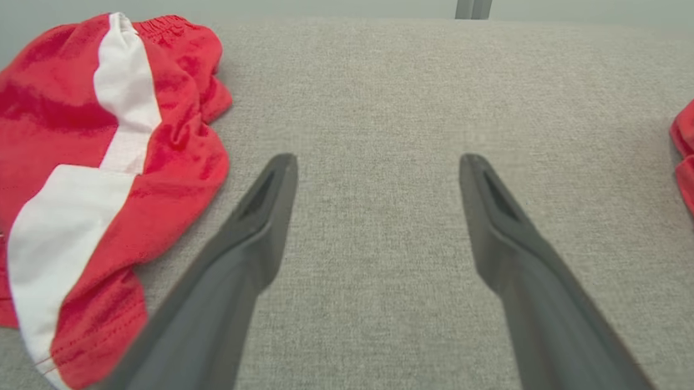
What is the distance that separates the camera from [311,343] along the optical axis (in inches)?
7.06

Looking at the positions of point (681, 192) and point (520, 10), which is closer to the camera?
point (681, 192)

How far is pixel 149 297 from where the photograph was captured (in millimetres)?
190

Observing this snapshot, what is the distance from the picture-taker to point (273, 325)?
184 millimetres

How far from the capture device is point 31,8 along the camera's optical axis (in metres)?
0.613

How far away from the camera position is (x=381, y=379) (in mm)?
171

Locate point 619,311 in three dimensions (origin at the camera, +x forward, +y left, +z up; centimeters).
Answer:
(18.4, -12.4, -5.3)

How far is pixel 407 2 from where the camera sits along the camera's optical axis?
0.633 meters

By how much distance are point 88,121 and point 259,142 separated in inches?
3.99

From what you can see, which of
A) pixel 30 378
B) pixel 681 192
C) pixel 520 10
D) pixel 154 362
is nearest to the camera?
pixel 154 362

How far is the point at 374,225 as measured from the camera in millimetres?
215

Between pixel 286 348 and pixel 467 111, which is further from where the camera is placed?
pixel 467 111

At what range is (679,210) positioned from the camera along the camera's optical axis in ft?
0.716

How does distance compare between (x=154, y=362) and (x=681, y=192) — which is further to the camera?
(x=681, y=192)

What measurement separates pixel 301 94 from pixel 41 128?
6.38 inches

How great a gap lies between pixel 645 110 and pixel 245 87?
0.972 feet

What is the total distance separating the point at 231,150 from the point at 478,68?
208 mm

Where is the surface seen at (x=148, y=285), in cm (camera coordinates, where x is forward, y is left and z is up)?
(19.5, 9.1, -4.1)

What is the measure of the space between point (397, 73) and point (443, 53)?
60 mm

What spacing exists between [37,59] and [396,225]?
23.5cm

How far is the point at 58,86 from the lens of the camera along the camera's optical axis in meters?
0.238

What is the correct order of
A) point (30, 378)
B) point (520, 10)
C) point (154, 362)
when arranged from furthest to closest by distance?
point (520, 10) > point (30, 378) > point (154, 362)

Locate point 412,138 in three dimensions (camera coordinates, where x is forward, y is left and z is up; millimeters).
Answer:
(260, -43, 37)
